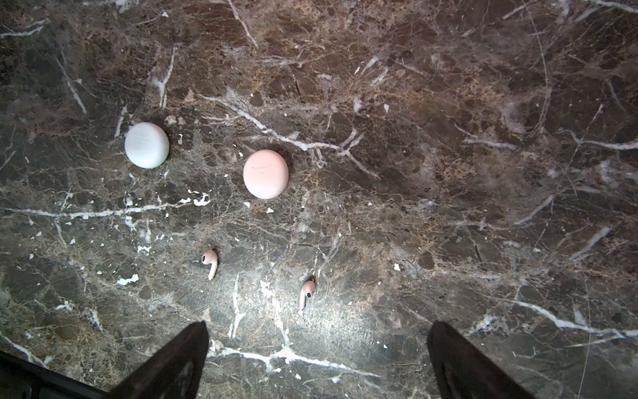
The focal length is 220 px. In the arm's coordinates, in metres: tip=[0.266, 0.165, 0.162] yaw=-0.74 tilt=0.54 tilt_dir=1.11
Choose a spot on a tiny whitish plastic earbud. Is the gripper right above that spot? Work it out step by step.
Tiny whitish plastic earbud: at (209, 258)
Going straight down, the gripper lands at: (335, 263)
Gap right in the picture ≈ -0.142 m
Gap up in the picture ≈ 0.003 m
Picture right, in the arm's axes = (cos(yaw), sin(yaw)) = (cos(-0.74), sin(-0.74)) = (0.738, -0.674)
Picture up, in the arm's axes = (-sin(yaw), cos(yaw)) = (0.674, 0.738)
Move = gap right * picture right + gap up * picture up = -0.142 * (0.738, -0.674) + 0.003 * (0.674, 0.738) = (-0.103, 0.098) m
New position = tip + move = (0.266, 0.165) + (-0.103, 0.098) = (0.163, 0.263) m
Length of the move = sqrt((-0.103)^2 + 0.098^2) = 0.142 m
Lined up (within 0.02 m)? 0.142 >= 0.02, so no
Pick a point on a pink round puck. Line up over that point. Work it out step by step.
Pink round puck: at (264, 168)
Going straight down, the gripper lands at: (335, 263)
Gap right in the picture ≈ -0.072 m
Gap up in the picture ≈ 0.094 m
Picture right, in the arm's axes = (cos(yaw), sin(yaw)) = (cos(-0.74), sin(-0.74)) = (0.738, -0.674)
Picture up, in the arm's axes = (-sin(yaw), cos(yaw)) = (0.674, 0.738)
Move = gap right * picture right + gap up * picture up = -0.072 * (0.738, -0.674) + 0.094 * (0.674, 0.738) = (0.010, 0.118) m
New position = tip + move = (0.266, 0.165) + (0.010, 0.118) = (0.276, 0.283) m
Length of the move = sqrt(0.010^2 + 0.118^2) = 0.118 m
Lined up to begin with (within 0.02 m)? 0.118 >= 0.02, so no
